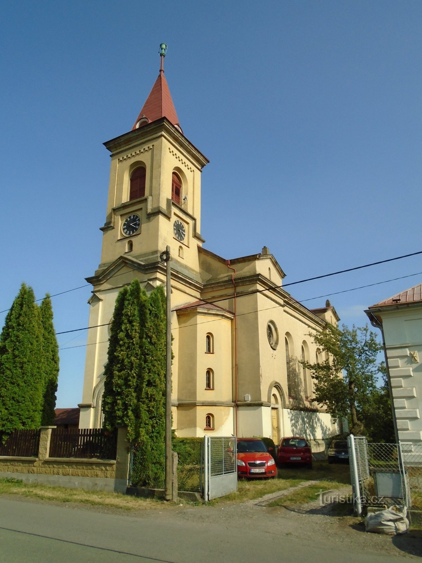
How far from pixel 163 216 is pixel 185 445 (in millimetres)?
13645

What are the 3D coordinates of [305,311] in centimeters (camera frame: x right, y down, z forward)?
(758, 244, 3416)

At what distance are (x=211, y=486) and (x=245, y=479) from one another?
416 cm

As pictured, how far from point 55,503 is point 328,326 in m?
22.6

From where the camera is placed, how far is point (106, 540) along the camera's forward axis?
26.1ft

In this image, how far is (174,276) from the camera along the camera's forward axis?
2455 cm

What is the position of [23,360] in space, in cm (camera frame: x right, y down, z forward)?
(-838, 355, 1905)

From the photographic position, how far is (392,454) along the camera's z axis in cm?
1097

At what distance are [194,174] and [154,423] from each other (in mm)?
20642

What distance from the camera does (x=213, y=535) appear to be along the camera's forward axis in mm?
8500

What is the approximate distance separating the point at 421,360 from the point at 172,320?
1379 cm

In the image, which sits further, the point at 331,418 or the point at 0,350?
the point at 331,418

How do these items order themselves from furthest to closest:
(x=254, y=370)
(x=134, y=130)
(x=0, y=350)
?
(x=134, y=130)
(x=254, y=370)
(x=0, y=350)

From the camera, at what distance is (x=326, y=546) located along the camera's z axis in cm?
780

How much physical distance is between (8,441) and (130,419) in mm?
7259

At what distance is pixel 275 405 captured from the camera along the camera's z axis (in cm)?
2517

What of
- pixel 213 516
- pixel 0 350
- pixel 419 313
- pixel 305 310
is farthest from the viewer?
pixel 305 310

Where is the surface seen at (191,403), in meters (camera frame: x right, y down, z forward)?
(-1.01, 6.39, 22.36)

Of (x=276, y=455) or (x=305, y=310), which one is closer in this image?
(x=276, y=455)

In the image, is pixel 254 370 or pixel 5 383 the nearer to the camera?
pixel 5 383

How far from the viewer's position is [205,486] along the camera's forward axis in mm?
12195

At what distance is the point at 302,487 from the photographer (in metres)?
14.8

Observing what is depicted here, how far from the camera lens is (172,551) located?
7273 millimetres
